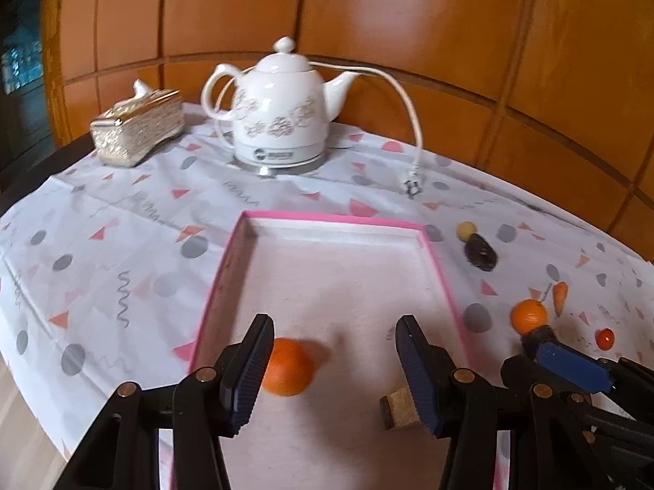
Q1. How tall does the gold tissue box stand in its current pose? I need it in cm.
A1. It's 10.2 cm tall.

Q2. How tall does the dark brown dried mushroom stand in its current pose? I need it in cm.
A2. It stands 2.0 cm high.

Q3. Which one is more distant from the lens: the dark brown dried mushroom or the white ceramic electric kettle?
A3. That's the white ceramic electric kettle.

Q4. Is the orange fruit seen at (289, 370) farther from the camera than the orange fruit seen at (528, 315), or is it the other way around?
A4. The orange fruit seen at (528, 315).

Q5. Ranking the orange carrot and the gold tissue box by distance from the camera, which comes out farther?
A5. The more distant is the gold tissue box.

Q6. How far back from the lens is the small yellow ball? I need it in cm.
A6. It's 32.2 cm away.

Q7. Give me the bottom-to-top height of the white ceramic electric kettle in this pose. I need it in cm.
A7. I'd say 15.9 cm.

